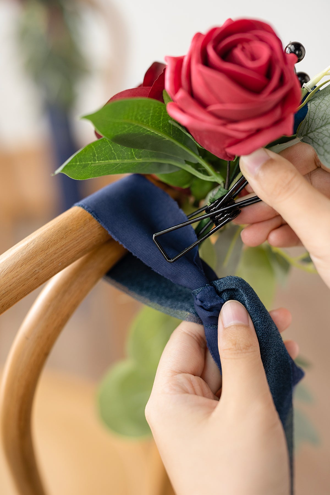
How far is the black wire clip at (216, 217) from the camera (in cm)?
27.1
